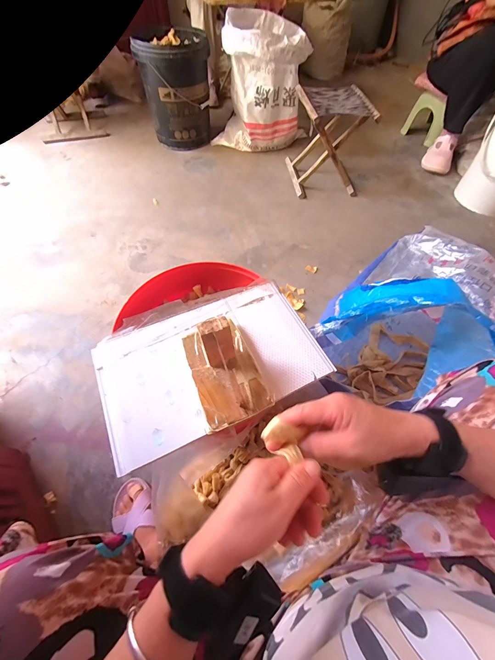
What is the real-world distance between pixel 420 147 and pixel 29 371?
194.2 centimetres

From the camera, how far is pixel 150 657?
0.190 m

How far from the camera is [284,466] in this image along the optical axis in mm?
255

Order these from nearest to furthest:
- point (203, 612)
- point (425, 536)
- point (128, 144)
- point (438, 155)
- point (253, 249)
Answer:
point (203, 612)
point (425, 536)
point (253, 249)
point (438, 155)
point (128, 144)

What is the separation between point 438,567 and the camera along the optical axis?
1.059 feet

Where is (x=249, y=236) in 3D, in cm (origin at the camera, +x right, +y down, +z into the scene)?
(0.6, -36.6, 107.8)

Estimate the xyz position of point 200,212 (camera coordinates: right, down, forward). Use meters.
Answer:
(-0.194, -0.486, 1.141)

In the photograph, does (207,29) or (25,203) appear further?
(207,29)

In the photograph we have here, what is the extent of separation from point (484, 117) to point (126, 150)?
1.608 meters

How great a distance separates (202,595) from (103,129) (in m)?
1.921

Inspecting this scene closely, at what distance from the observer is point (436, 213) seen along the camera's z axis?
1147 mm

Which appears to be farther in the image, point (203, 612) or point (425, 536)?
point (425, 536)

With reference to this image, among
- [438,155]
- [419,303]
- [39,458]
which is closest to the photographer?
[419,303]

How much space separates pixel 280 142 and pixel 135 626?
1.621m

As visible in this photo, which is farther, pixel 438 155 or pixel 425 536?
pixel 438 155

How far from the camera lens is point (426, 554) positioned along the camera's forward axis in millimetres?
328

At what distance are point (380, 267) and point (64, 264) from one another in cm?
112.4

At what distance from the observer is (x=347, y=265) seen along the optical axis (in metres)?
1.014

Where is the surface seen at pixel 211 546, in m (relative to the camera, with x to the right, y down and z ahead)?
(-0.028, 0.170, 0.217)

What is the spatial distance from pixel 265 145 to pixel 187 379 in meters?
1.377

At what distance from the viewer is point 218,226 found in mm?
1091

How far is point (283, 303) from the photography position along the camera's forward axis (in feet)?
1.515

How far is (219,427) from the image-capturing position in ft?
1.102
